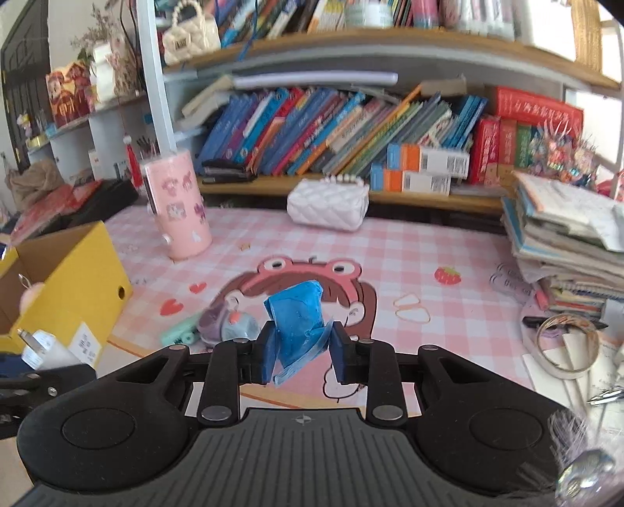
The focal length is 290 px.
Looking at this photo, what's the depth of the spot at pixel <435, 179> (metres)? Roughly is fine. 0.45 m
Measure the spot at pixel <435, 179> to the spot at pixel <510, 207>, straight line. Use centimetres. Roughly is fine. 14 cm
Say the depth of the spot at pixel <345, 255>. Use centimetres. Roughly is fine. 41 cm
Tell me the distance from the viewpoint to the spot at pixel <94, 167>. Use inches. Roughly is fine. 32 in
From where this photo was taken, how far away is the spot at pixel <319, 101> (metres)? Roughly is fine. 0.49 m
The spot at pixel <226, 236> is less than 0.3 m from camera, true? nope
